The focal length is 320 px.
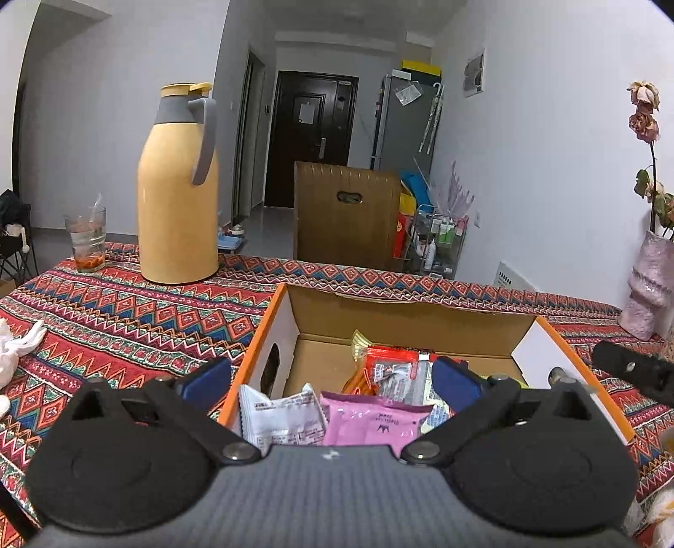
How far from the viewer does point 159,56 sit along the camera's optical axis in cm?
192.5

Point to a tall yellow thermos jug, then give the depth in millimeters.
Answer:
(177,190), 400 millimeters

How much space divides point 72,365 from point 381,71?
493.5cm

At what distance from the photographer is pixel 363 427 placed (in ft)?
0.607

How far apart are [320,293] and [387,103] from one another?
9.313 ft

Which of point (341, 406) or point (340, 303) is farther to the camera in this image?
point (340, 303)

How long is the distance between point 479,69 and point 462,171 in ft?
2.605

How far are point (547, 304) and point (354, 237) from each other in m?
0.702

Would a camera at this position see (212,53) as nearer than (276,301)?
No

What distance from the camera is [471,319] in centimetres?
35.0

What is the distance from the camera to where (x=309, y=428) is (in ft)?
0.610

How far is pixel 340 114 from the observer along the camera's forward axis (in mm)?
4227

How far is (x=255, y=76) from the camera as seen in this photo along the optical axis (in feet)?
10.693

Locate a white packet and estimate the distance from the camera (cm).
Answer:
(282, 415), 18.3 cm

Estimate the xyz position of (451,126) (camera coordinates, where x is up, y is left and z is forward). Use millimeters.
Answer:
(1289, -997, 2267)

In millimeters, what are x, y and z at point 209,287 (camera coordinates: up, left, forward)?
(-10, 190, 461)

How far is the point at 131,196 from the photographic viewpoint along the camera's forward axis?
243.6 cm

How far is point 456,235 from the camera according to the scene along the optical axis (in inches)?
76.71

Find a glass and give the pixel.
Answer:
(86,240)

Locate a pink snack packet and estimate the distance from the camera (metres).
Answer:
[375,424], 0.186 metres

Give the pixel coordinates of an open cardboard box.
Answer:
[405, 314]

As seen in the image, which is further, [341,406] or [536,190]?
[536,190]
